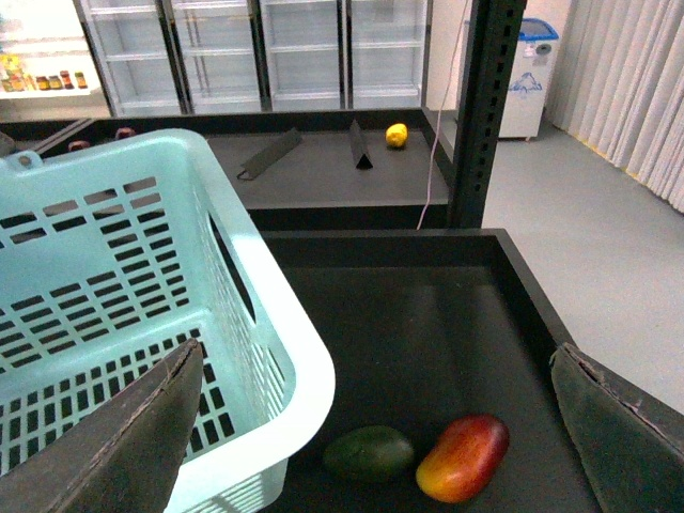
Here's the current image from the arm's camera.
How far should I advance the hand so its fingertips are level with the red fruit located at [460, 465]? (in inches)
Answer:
The red fruit located at [460, 465]: 7.9 inches.
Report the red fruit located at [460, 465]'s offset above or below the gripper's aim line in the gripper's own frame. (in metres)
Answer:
Move 0.338 metres down.
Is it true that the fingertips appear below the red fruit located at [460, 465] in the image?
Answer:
No.
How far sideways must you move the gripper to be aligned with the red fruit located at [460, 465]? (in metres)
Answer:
0.115 metres to the right or so.
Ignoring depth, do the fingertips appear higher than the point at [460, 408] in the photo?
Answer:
Yes.
